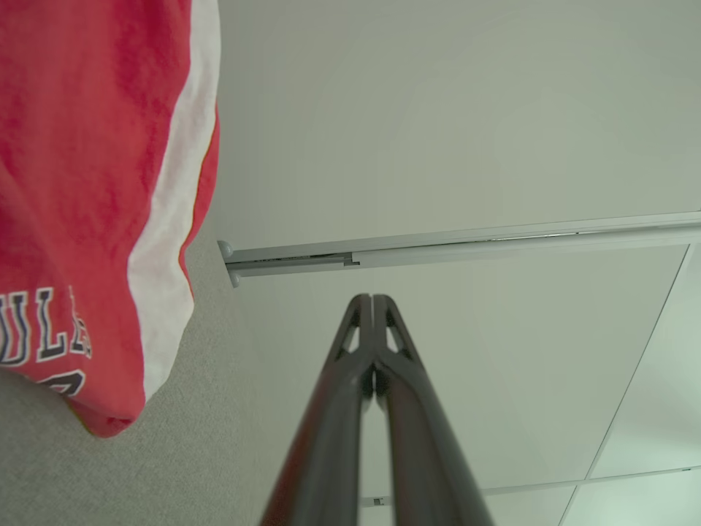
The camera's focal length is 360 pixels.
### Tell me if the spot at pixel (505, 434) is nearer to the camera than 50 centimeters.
No.

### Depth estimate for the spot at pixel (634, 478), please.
Around 109.7 centimeters.

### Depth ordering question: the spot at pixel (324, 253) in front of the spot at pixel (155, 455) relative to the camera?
No.

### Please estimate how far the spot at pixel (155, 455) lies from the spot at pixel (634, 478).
Around 148.0 centimeters.

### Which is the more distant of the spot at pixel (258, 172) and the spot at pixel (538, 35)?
The spot at pixel (258, 172).

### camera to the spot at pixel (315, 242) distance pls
Around 75.7 centimeters.

